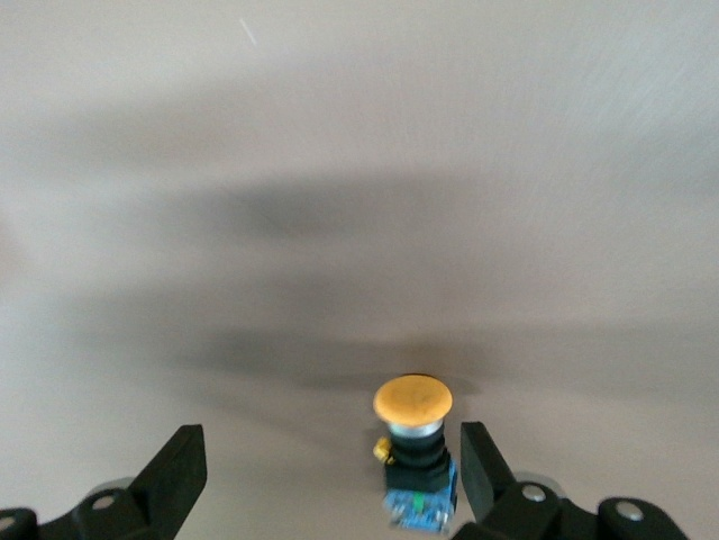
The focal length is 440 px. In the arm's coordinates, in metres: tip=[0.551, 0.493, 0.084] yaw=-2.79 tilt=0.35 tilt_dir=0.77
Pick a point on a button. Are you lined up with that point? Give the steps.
Button: pixel (413, 450)
Spot straight below the gripper: (389, 341)
Offset right in the image ≈ 0.020 m
Offset up in the image ≈ -0.047 m
Image right, in the arm's axes = (cos(yaw), sin(yaw)) = (cos(-2.79), sin(-2.79)) = (-0.939, -0.344)
Image up, in the arm's axes = (-sin(yaw), cos(yaw)) = (0.344, -0.939)
Move = offset right · image right + offset up · image up = 0.020 · (-0.939, -0.344) + (-0.047) · (0.344, -0.939) = (-0.035, 0.037) m
Target = tip + move = (0.551, 0.493) + (-0.035, 0.037) = (0.516, 0.530) m
Length of the move = √((-0.035)² + 0.037²) = 0.051 m
Lined up (within 0.02 m)? 0.051 ≥ 0.02, so no
